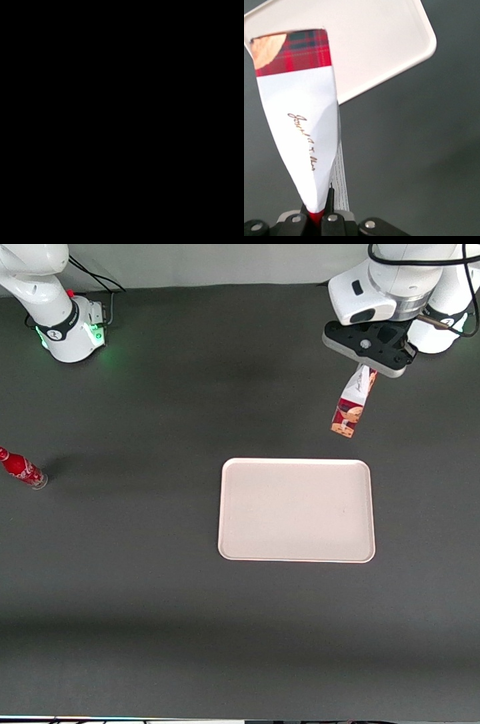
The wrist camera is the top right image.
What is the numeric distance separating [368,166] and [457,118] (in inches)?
9.49

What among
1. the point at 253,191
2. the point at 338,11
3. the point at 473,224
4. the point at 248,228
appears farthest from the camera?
the point at 473,224

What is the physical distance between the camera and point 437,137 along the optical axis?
1.900ft

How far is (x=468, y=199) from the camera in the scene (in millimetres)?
621

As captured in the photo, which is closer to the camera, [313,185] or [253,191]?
[313,185]

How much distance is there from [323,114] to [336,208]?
7.0 cm

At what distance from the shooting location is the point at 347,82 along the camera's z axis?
20.67 inches

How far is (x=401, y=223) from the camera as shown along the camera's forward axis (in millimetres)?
607

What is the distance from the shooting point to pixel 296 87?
10.7cm

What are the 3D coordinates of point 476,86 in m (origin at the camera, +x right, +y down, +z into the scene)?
(0.261, -0.073, 0.566)

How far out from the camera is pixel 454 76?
55.5 cm

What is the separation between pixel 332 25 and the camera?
49.9 centimetres

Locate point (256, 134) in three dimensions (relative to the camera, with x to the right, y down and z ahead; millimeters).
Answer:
(-249, 39, 519)

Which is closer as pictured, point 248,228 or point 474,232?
point 248,228

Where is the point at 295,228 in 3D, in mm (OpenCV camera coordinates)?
(-31, 52, 104)

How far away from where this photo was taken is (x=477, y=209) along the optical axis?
0.63 meters

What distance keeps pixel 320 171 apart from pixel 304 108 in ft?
0.11

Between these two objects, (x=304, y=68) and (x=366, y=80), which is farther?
(x=366, y=80)

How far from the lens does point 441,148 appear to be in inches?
23.06

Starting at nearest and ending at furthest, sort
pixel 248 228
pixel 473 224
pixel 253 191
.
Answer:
pixel 248 228 < pixel 253 191 < pixel 473 224

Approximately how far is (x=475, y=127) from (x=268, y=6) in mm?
550

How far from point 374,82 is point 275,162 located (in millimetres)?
303

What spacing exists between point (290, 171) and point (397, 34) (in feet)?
1.54
